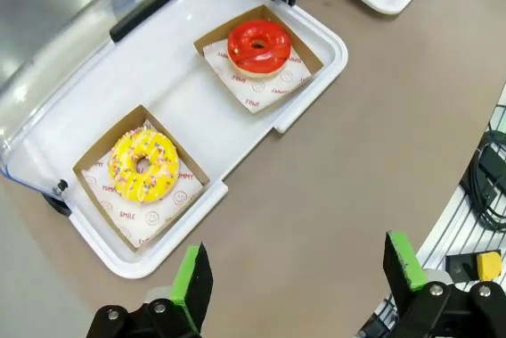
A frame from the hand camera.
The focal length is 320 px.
- Is the width of the red glazed donut @ (x=258, y=44) above 7 inches? (Y/N)
- N
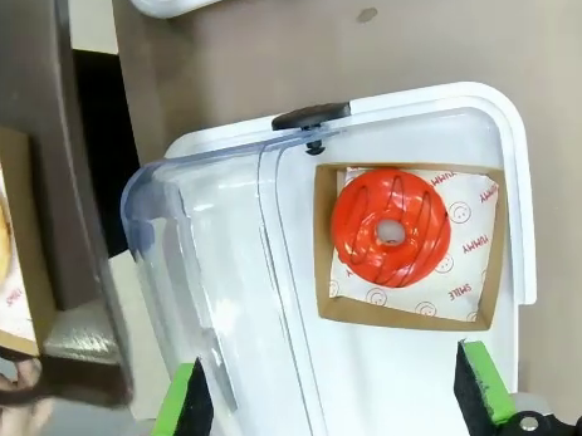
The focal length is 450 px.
- Is the width of the red donut above 2 inches? (Y/N)
- Y
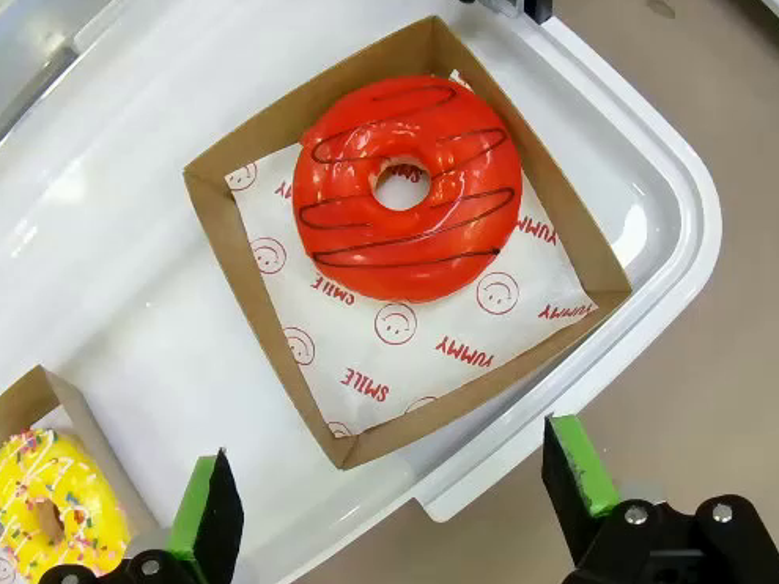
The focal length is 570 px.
- Is the width of the cardboard tray @ (x=425, y=46) above 8 inches? (Y/N)
- N
